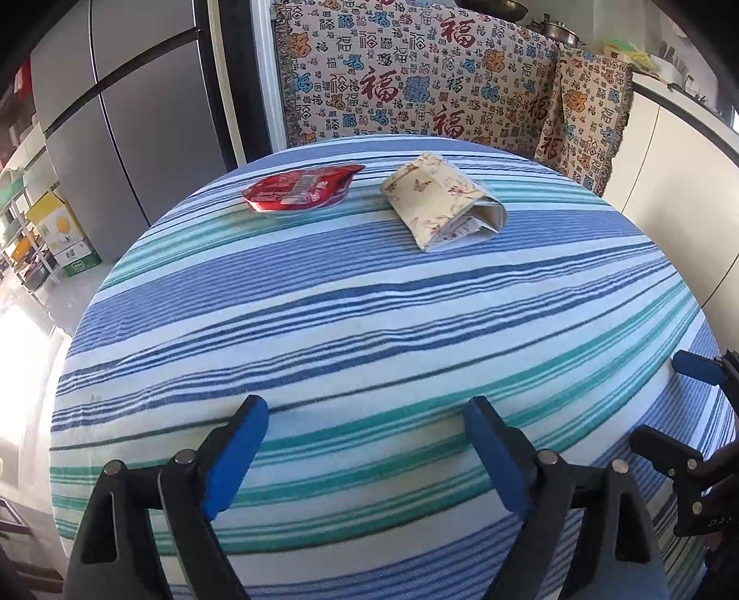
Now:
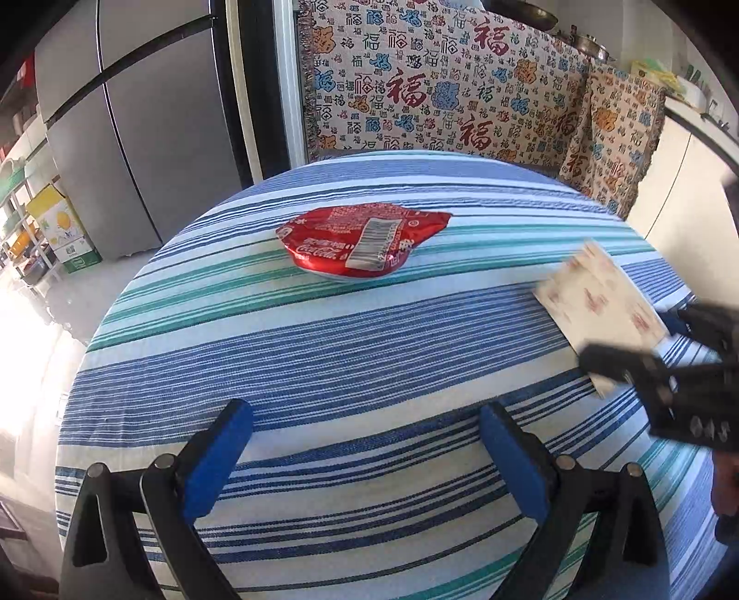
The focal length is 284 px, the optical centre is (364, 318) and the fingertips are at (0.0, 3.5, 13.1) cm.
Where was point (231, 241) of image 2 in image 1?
[214, 207]
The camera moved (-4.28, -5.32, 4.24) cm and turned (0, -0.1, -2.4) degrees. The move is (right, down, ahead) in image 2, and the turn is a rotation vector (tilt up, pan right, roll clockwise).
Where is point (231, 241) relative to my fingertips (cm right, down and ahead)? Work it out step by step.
Same point in image 1: (214, 207)
Lens distortion: too large to triangulate
Depth ≈ 17.4 cm
Right of the camera ≈ -9.1 cm
Down from the camera ≈ -5.3 cm
From the fingertips = (right, down, depth) - fingertips = (-9.1, -5.3, 17.4) - (0.0, 3.5, 13.1) = (-9.1, -8.8, 4.3) cm
Is that point where the fingertips would close? no
